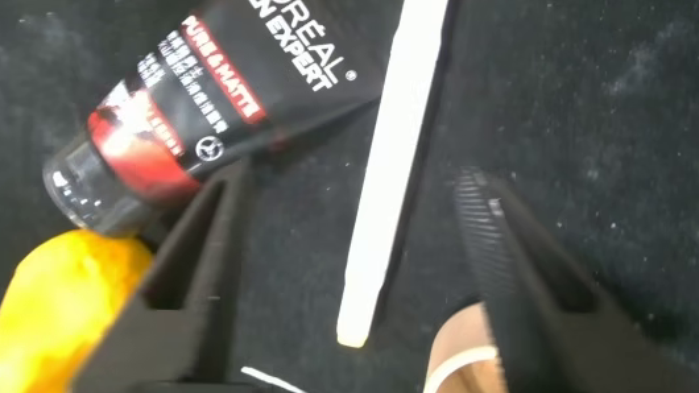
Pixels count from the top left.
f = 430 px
### Next, the distance between pixel (x=694, y=260) and pixel (x=691, y=165). Give it in inches.
The real-world distance between pixel (x=694, y=260) and pixel (x=691, y=165) is approximately 1.2 inches.

### From the camera's point of view, which is nearer: pixel (x=197, y=143) or pixel (x=504, y=303)?
For pixel (x=197, y=143) versus pixel (x=504, y=303), closer to the camera is pixel (x=504, y=303).

### Judging by depth only, is pixel (x=380, y=53) nearer to the viewer than pixel (x=124, y=329)?
No.

### need distance pixel (x=380, y=53) to pixel (x=504, y=303)
Give it in inches.
The vector from pixel (x=380, y=53) to pixel (x=504, y=303) has a length of 3.9 inches.

### How much distance lies between pixel (x=124, y=329) and pixel (x=124, y=149), point to point? Give it in inches.
The direct distance between pixel (x=124, y=329) and pixel (x=124, y=149) works out to 3.8 inches.

### Looking at this photo, what's the depth of pixel (x=691, y=165)? Give it in inches.
From the viewpoint of this photo, pixel (x=691, y=165) is 5.5 inches away.

### What's the camera depth reading for pixel (x=124, y=149)? Give it in inches.
Along the camera's viewing axis, pixel (x=124, y=149) is 5.9 inches out.

### Estimate how far from the lens pixel (x=694, y=260) is. Give it in inches.
Pixel (x=694, y=260) has a depth from the camera of 5.8 inches.

